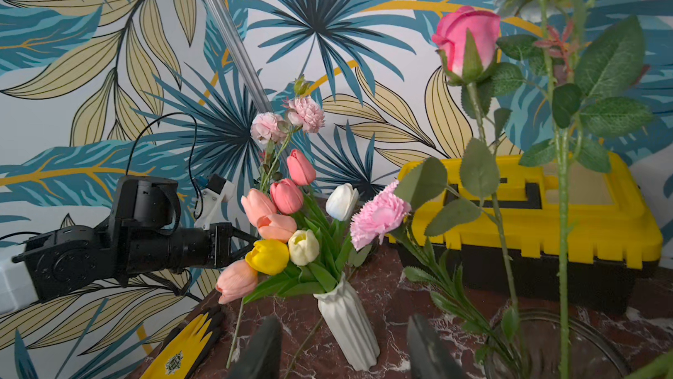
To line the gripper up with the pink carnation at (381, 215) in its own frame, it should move 2.8 centimeters right and 4.0 centimeters down.
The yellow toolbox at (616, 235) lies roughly 41.2 centimeters from the fingertips.
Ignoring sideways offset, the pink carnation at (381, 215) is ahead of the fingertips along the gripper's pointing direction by 11.9 centimeters.
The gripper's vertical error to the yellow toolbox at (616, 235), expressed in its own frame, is 13.1 centimeters down.
